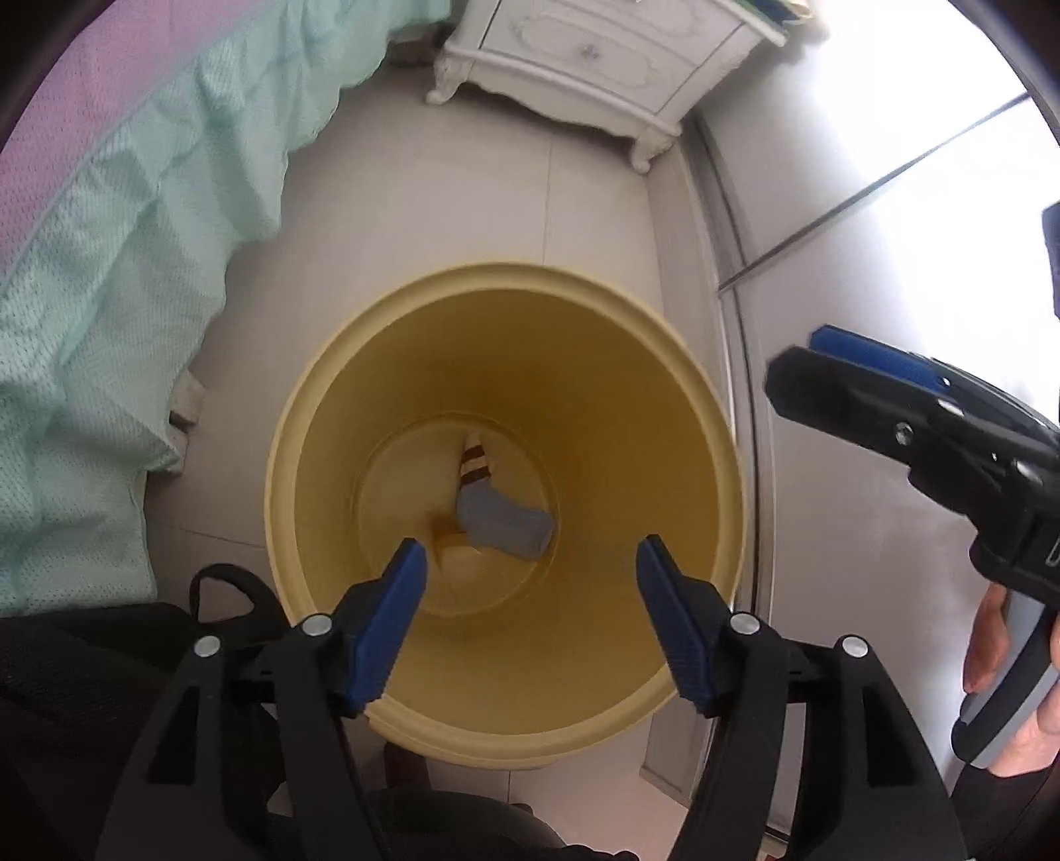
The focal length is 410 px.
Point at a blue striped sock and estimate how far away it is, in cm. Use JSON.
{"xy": [503, 513], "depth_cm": 44.7}
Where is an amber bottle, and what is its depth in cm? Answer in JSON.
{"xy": [445, 533], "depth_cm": 43.0}
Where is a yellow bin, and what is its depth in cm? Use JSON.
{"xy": [702, 424], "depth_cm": 26.9}
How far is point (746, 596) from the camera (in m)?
0.415
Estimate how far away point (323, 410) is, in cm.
18.6
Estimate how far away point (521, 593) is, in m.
0.440
